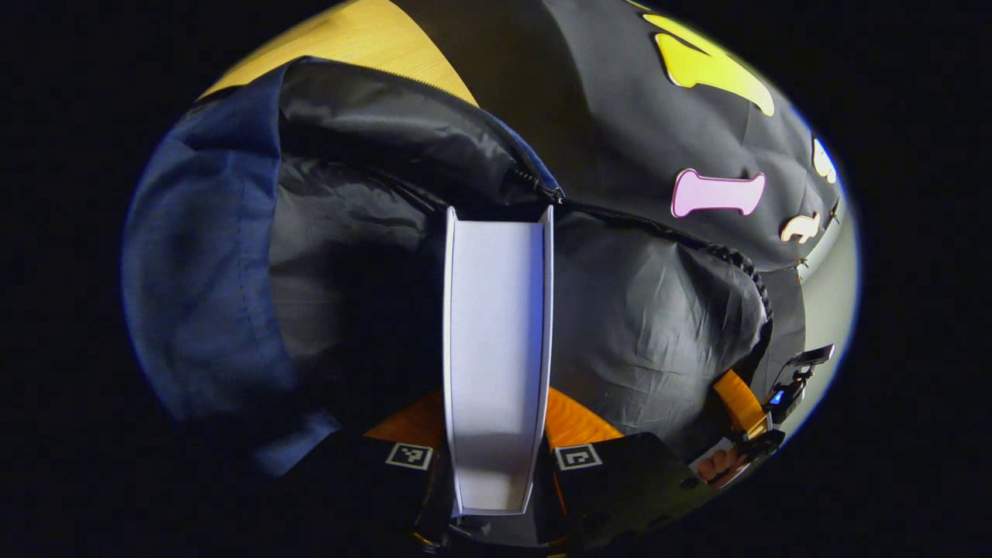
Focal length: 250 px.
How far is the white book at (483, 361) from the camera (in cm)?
9.3
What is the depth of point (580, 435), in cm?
7.9
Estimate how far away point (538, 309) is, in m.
0.090
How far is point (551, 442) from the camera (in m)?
0.075
